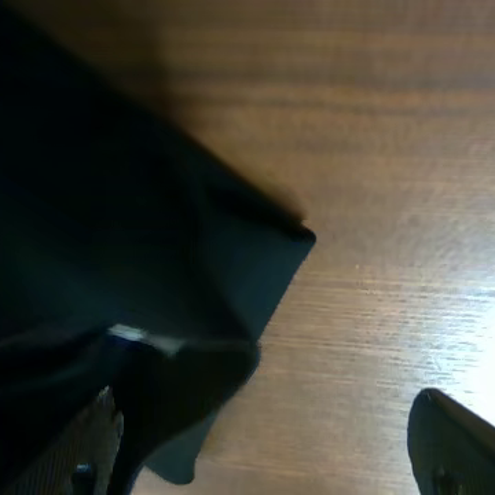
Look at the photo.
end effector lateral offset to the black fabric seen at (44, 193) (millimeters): left: 93
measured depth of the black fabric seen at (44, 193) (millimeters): 188
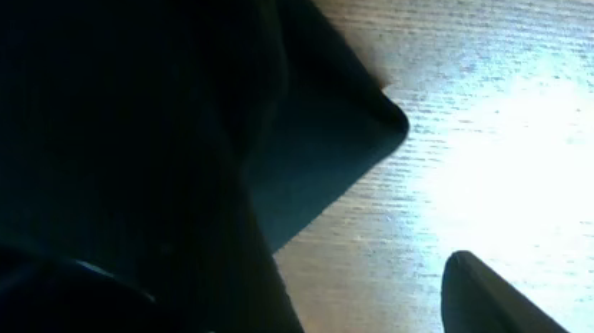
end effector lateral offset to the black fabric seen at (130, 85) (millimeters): left: 54
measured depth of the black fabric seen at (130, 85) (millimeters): 120
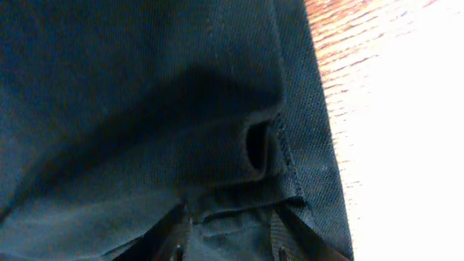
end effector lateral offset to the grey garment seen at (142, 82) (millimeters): left: 33
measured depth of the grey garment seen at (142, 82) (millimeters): 90
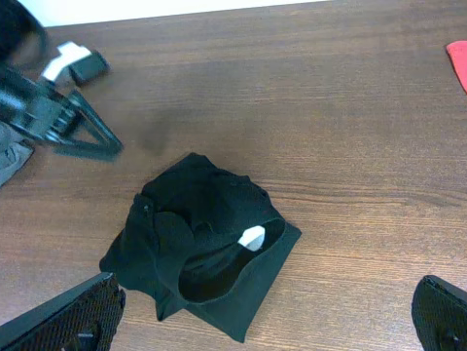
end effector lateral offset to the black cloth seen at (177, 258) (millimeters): left: 99
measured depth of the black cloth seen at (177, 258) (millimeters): 345
